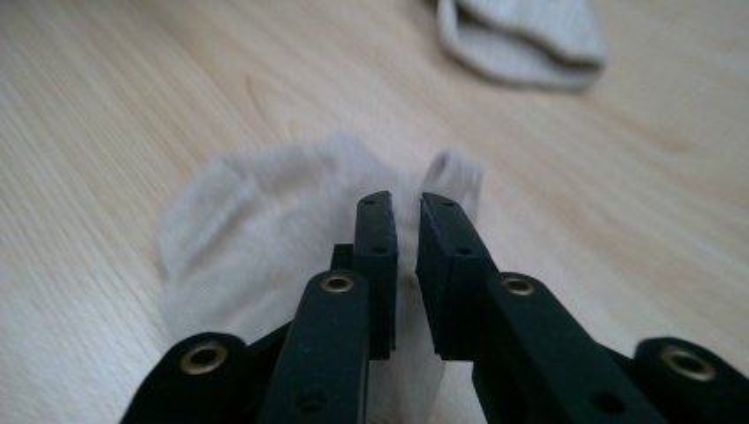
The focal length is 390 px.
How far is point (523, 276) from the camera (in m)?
0.072
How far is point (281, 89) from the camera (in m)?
0.164
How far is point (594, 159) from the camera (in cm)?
16.1
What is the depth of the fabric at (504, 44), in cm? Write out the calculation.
Physical size ≈ 7.4 cm
Edge pixels: (442, 44), (603, 44)
Size in the image = 603 - 442 = 161 px
Depth = focal length · physical size / size in the image = 390 · 7.4 / 161 = 17.9 cm
